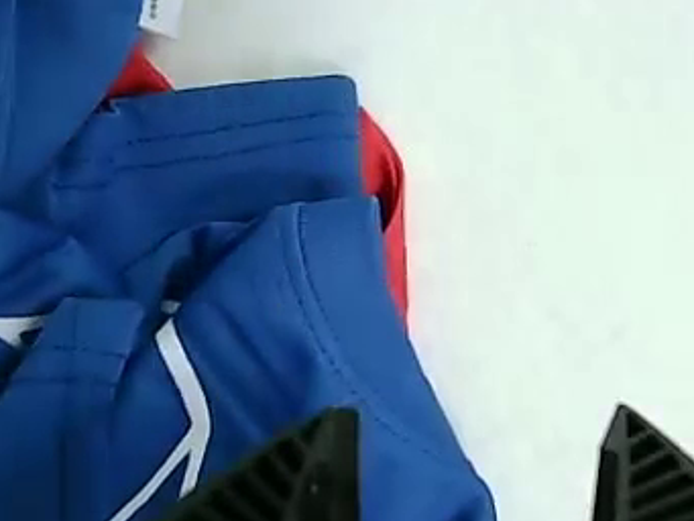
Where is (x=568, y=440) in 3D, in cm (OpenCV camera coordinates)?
(5.5, 4.4, 22.5)

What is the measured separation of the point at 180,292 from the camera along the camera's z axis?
0.726 feet

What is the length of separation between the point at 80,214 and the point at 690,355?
14.8cm

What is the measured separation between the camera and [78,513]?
0.603ft

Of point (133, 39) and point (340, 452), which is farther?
point (133, 39)

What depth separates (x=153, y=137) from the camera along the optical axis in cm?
22.4

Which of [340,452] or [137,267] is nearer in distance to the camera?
[340,452]

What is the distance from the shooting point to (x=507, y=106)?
22.2 cm

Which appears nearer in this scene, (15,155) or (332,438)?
(332,438)

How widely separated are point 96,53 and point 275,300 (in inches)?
2.66

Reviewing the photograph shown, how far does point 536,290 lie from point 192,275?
83 millimetres

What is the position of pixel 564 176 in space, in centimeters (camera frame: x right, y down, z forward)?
(5.2, -2.0, 22.1)

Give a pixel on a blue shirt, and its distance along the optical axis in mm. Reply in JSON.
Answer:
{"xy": [60, 287], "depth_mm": 200}

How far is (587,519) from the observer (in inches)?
8.87

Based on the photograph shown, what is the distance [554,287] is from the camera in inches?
8.79

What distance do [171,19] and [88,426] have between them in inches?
3.93

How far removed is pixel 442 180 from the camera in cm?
22.5

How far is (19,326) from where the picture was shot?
196 millimetres
